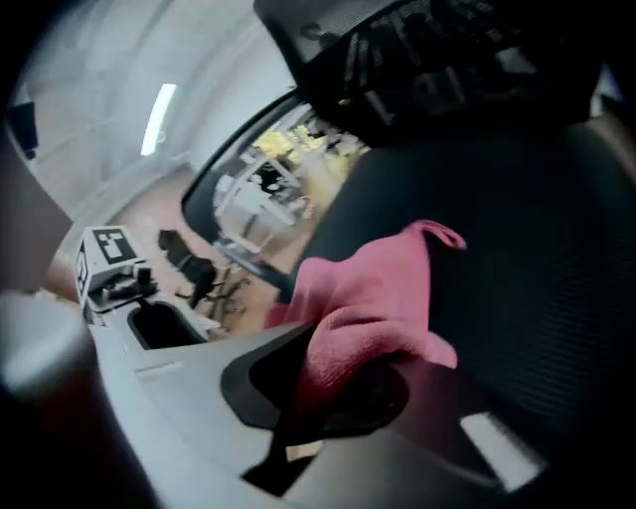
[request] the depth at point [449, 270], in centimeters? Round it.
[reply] It's roughly 10 centimeters from the lens.
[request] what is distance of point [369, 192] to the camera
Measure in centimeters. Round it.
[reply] 22 centimeters, roughly.
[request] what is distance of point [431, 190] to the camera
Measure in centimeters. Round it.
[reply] About 14 centimeters from the camera.
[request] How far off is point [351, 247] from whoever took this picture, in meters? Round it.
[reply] Its depth is about 0.19 meters.
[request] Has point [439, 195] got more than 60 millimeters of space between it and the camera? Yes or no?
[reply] Yes.
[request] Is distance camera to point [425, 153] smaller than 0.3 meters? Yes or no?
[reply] Yes.
